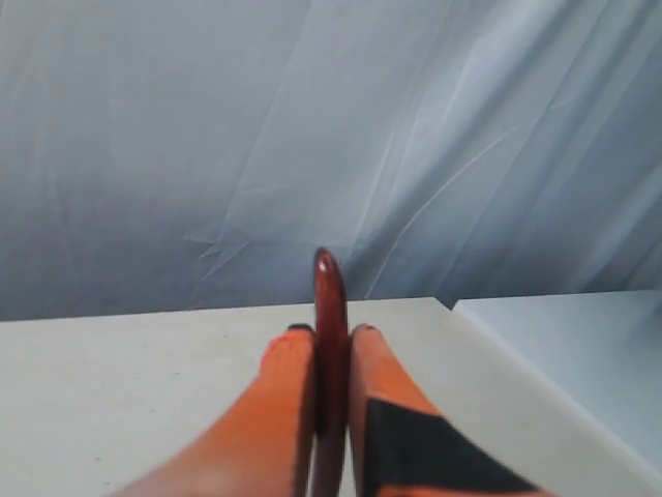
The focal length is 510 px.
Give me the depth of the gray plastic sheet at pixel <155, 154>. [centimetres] around 48.5 centimeters
